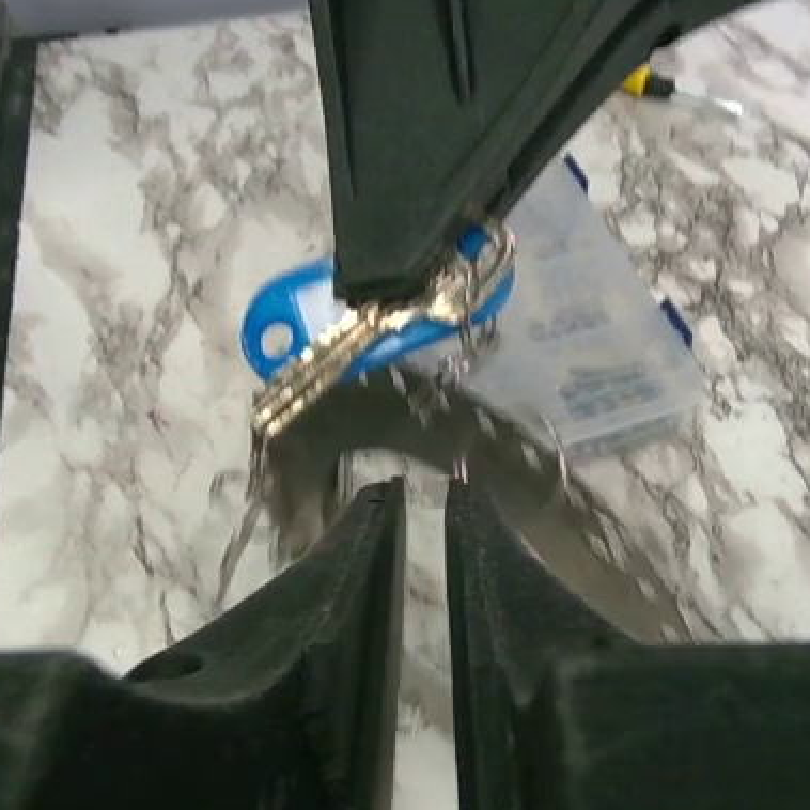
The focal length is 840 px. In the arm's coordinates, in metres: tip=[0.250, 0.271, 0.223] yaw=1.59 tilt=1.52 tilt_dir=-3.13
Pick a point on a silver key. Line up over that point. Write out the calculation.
Silver key: at (464, 283)
Where the gripper would land: (425, 786)
Offset right in the picture ≈ 0.005 m
Offset up in the picture ≈ 0.024 m
Picture right, in the arm's axes = (cos(yaw), sin(yaw)) = (cos(1.59), sin(1.59)) = (-0.019, 1.000)
Picture up, in the arm's axes = (-sin(yaw), cos(yaw)) = (-1.000, -0.019)
Move = offset right × picture right + offset up × picture up = 0.005 × (-0.019, 1.000) + 0.024 × (-1.000, -0.019) = (-0.024, 0.005) m
Goal = tip + move = (0.250, 0.271) + (-0.024, 0.005) = (0.226, 0.276) m
Length of the move = √((-0.024)² + 0.005²) = 0.025 m
Already lined up (within 0.02 m)? 0.025 ≥ 0.02, so no
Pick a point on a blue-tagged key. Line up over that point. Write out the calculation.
Blue-tagged key: at (293, 308)
Where the gripper would land: (425, 786)
Offset right in the picture ≈ -0.023 m
Offset up in the picture ≈ 0.023 m
Picture right, in the arm's axes = (cos(yaw), sin(yaw)) = (cos(1.59), sin(1.59)) = (-0.019, 1.000)
Picture up, in the arm's axes = (-sin(yaw), cos(yaw)) = (-1.000, -0.019)
Move = offset right × picture right + offset up × picture up = -0.023 × (-0.019, 1.000) + 0.023 × (-1.000, -0.019) = (-0.023, -0.023) m
Goal = tip + move = (0.250, 0.271) + (-0.023, -0.023) = (0.227, 0.248) m
Length of the move = √((-0.023)² + (-0.023)²) = 0.033 m
Already lined up (within 0.02 m)? 0.033 ≥ 0.02, so no
